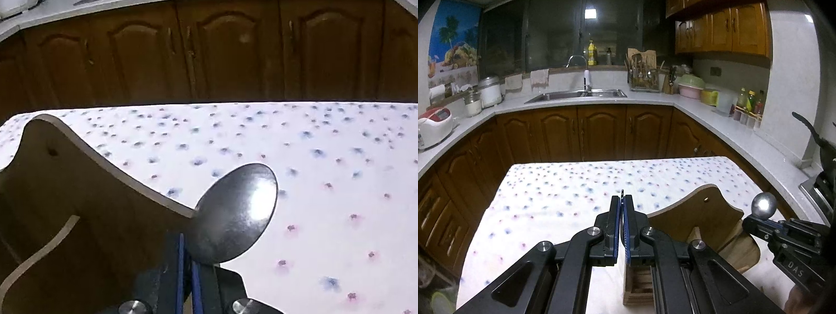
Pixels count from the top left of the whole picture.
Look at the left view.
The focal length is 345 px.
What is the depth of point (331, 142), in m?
0.372
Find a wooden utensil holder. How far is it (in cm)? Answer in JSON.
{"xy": [86, 216], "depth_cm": 15.7}
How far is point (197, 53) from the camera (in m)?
1.189
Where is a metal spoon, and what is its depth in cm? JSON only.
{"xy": [236, 213], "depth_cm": 10.2}
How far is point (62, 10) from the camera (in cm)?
124.0
